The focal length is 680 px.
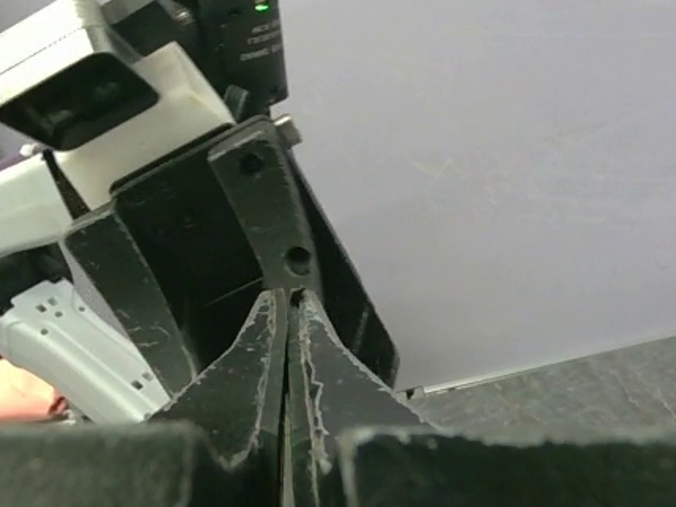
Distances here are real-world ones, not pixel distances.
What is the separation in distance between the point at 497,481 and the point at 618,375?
26.55 inches

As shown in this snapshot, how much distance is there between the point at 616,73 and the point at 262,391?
67.0 centimetres

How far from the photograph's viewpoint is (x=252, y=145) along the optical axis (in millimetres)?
206

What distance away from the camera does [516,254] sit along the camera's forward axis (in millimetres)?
738

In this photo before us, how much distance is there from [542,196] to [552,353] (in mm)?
185

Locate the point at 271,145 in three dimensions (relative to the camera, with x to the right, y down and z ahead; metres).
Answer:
(-0.020, -0.033, 0.206)

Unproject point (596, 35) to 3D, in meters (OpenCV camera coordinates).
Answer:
(0.246, -0.209, 0.656)

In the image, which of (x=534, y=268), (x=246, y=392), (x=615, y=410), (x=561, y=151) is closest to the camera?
(x=246, y=392)

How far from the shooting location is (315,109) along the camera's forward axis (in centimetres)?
68.4

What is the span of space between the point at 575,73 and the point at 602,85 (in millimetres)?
30

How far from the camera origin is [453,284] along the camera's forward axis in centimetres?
75.1

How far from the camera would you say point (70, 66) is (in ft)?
0.608

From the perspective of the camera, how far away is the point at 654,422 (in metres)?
0.581

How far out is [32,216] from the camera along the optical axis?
409 mm

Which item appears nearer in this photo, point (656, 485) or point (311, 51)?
point (656, 485)

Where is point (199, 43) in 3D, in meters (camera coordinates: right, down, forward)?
(-0.055, -0.083, 0.262)

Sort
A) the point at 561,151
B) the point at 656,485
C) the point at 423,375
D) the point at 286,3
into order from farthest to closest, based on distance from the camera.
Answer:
the point at 423,375 > the point at 561,151 > the point at 286,3 > the point at 656,485

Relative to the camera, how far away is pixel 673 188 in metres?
0.710

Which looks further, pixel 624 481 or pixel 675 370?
pixel 675 370

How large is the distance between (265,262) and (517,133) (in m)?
0.535

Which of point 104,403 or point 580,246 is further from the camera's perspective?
point 580,246

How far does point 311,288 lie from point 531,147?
0.540 m

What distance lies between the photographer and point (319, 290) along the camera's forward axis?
0.698 ft
